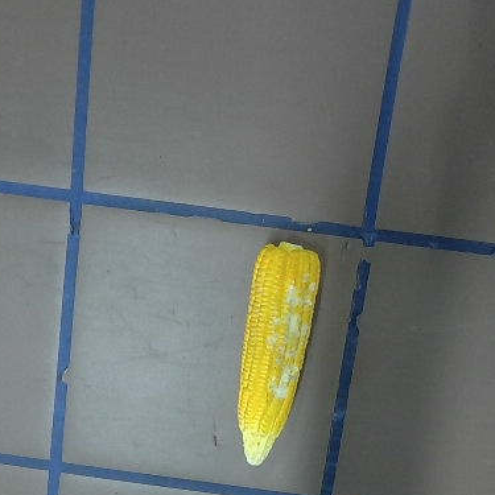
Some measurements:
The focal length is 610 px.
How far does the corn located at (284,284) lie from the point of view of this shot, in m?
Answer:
Maybe 0.458 m.
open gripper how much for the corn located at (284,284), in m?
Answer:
Just about 0.047 m.
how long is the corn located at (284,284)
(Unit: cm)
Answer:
Around 18.2 cm, longest side.
